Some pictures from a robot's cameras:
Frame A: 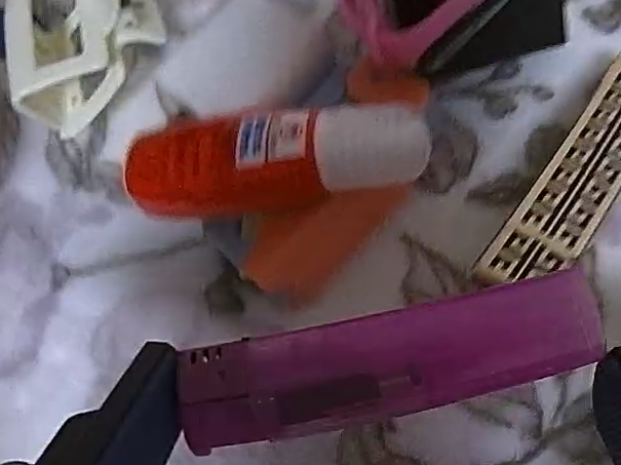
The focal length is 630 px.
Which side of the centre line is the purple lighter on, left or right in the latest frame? right
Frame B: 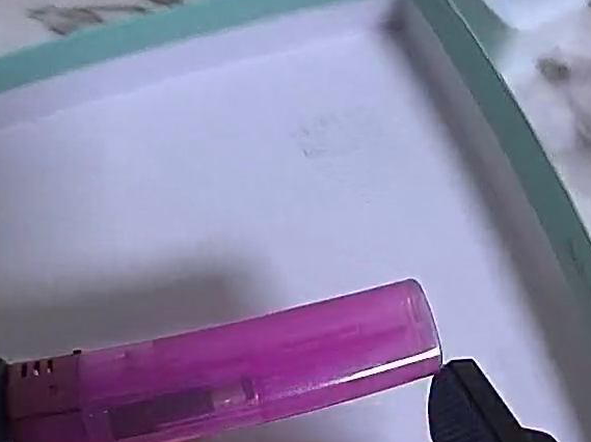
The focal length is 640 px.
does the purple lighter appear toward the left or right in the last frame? left
